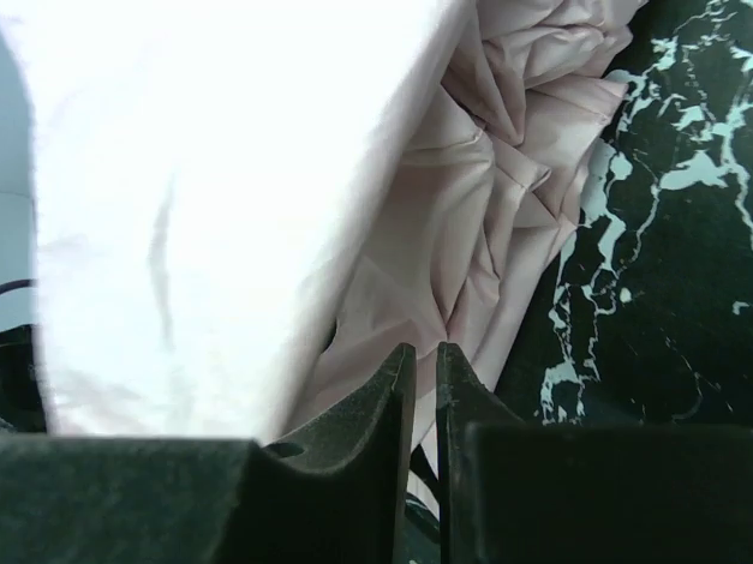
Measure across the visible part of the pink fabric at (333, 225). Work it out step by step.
Actual size ≈ 15.6 cm
Opposite edges: (37, 225), (574, 225)
Size in the image = 574 − 37 = 537 px
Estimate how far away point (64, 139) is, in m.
0.121
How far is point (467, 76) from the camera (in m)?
0.138
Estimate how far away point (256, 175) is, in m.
0.105
